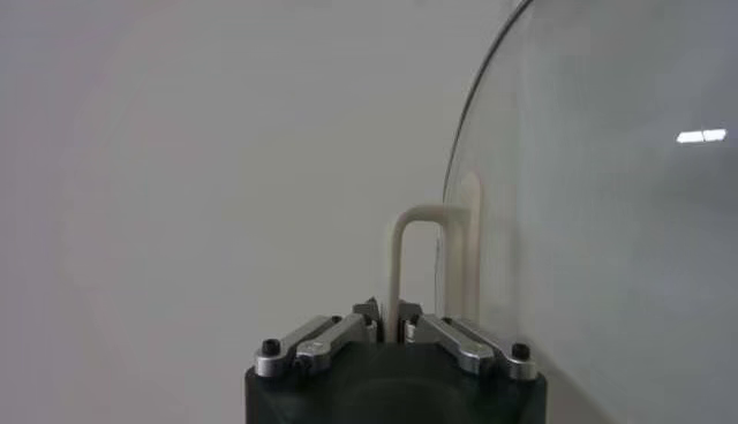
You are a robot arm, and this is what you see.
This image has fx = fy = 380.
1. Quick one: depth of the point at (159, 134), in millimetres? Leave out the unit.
592
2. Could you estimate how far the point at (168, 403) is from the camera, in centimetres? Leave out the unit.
62.9
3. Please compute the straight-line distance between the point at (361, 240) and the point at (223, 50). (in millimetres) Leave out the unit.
364
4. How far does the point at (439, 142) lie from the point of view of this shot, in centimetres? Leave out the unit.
58.5
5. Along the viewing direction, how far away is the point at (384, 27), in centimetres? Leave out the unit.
57.5
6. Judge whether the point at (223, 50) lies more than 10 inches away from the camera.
Yes
